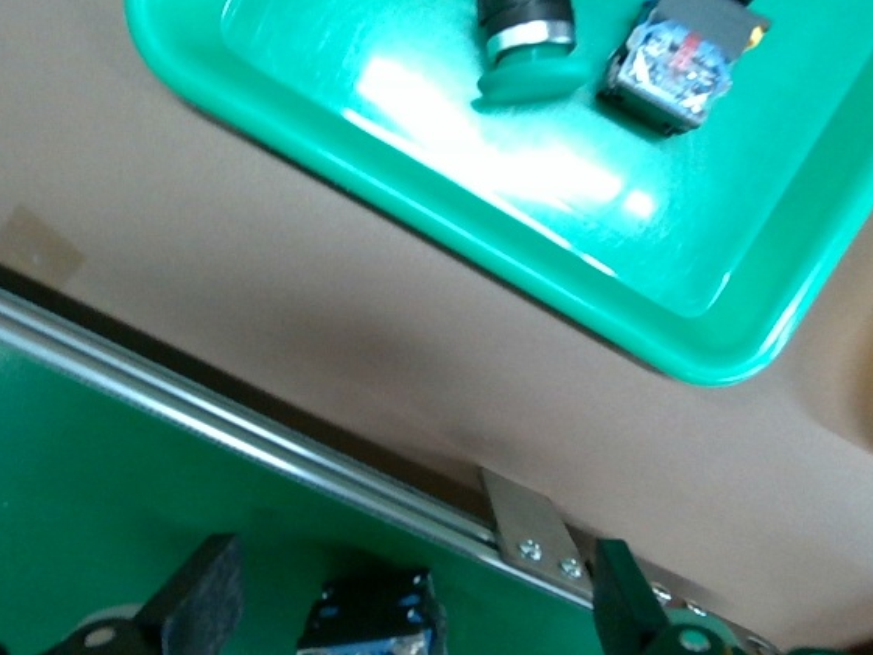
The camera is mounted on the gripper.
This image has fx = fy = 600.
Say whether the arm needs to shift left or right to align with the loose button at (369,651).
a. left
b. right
a

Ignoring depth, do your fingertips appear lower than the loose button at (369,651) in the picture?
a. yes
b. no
b

